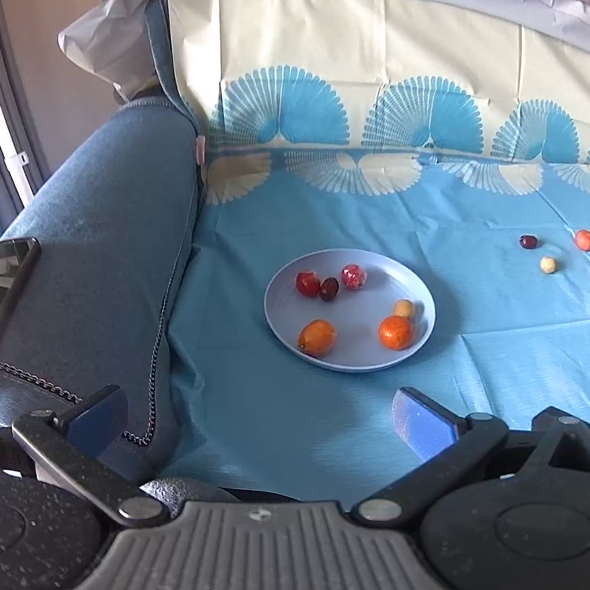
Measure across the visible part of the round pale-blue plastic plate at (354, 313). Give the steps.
Physical size: about 20.0 cm
Opposite edges: (264, 310), (435, 310)
Apparent size = 435 - 264 = 171 px
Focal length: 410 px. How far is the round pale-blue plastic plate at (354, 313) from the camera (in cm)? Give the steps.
Distance = focal length * physical size / apparent size = 410 * 20.0 / 171 = 48.0 cm
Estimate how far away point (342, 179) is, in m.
0.733
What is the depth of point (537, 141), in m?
0.728
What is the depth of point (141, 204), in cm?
46.7
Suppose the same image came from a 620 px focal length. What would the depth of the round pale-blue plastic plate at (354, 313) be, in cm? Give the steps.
Distance = focal length * physical size / apparent size = 620 * 20.0 / 171 = 72.5 cm
